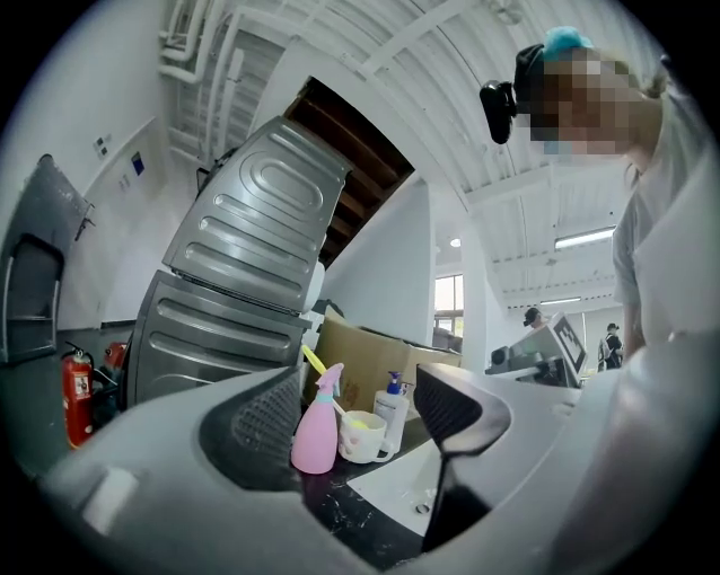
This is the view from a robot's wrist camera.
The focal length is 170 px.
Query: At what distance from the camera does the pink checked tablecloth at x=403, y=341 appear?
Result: No pink checked tablecloth in view, so I can't say.
